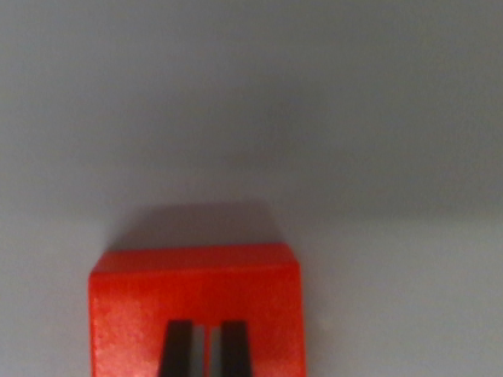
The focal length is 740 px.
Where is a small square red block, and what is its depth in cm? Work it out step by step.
Location: (210, 285)
Edge pixels: (90, 310), (301, 310)
Span in pixels = 301 - 90 = 211 px
True span ≈ 4.3 cm
Distance from the camera = focal length × true span / span in pixels = 740 × 4.3 / 211 = 15.1 cm
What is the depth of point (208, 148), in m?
0.170
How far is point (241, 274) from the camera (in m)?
0.151
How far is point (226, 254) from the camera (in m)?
0.162
